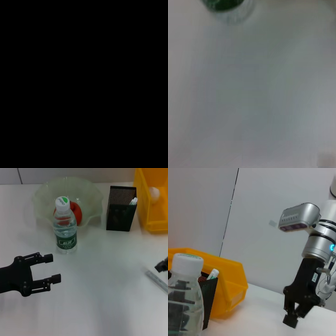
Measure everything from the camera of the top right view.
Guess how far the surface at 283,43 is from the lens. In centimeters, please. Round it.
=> Roughly 28 cm
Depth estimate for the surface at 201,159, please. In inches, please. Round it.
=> Roughly 10 in
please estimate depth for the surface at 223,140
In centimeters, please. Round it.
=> Roughly 27 cm
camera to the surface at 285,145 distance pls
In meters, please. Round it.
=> Roughly 0.25 m
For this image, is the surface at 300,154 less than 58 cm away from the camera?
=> Yep
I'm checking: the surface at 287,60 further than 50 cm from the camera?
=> Nope
